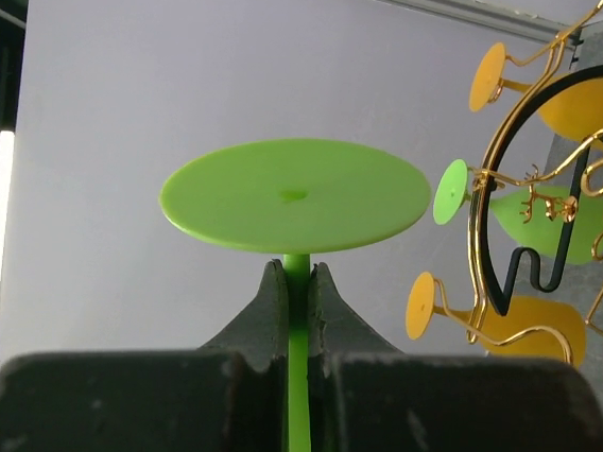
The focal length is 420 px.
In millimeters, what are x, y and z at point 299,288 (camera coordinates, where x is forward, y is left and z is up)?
(120, 0, -18)

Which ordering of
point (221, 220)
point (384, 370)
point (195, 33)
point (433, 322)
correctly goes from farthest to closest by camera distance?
point (433, 322), point (195, 33), point (221, 220), point (384, 370)

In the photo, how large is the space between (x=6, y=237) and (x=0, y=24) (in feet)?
6.072

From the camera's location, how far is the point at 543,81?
13.13 inches

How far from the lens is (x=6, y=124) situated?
225.8 cm

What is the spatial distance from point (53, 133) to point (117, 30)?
0.690ft

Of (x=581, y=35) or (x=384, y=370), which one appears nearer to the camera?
(x=384, y=370)

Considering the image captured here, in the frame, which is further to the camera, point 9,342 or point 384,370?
point 9,342

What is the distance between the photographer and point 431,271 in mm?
823

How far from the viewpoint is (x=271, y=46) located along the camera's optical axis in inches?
28.51

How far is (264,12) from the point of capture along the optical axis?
71.3cm

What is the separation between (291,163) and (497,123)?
29.99 inches

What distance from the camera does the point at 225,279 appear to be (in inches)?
31.13

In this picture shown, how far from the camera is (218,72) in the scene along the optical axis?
72.6 cm

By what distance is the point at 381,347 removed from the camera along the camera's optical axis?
0.246 ft

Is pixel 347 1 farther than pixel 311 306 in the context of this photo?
Yes

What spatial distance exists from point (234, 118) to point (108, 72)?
22.5 cm

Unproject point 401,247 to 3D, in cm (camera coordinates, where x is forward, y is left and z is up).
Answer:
(81.0, -19.7, -4.3)

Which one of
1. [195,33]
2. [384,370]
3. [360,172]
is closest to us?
[384,370]

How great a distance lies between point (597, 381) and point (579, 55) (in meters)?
0.523

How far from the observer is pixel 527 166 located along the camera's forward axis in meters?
0.778

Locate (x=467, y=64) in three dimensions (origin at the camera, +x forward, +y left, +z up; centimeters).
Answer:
(75.1, -30.4, 29.6)

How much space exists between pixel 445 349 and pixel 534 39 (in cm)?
62.0
